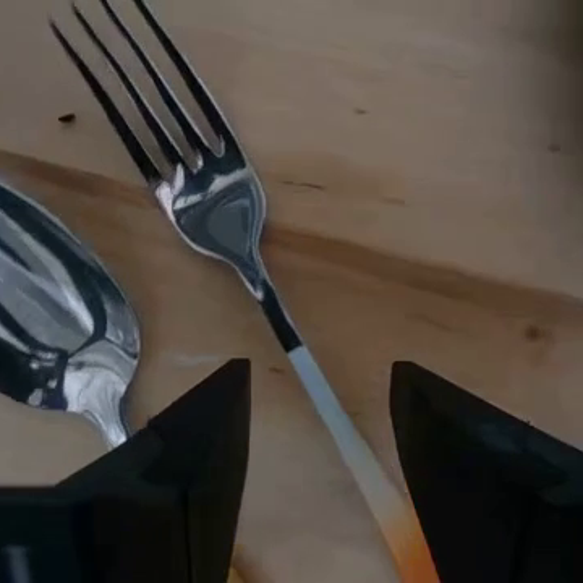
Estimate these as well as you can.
Two claims: the fork at [204, 183] is to the left of the spoon at [13, 293], or the fork at [204, 183] is to the right of the spoon at [13, 293], from the camera's view. Which direction appears in the true claim: right or left? right
If this photo were rotated 90 degrees clockwise, would the spoon at [13, 293] be below or above the fork at [204, 183]? above
